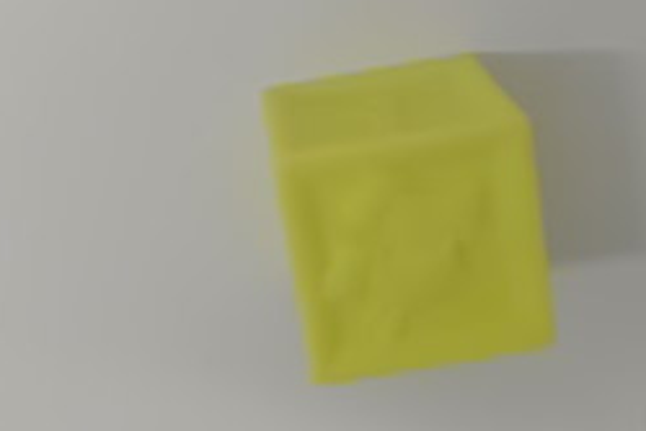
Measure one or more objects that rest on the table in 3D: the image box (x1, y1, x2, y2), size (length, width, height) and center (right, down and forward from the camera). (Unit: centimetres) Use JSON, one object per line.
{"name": "yellow cube", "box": [266, 57, 553, 382], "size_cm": [5.9, 5.5, 5.0], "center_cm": [1.7, -0.3, 31.5]}

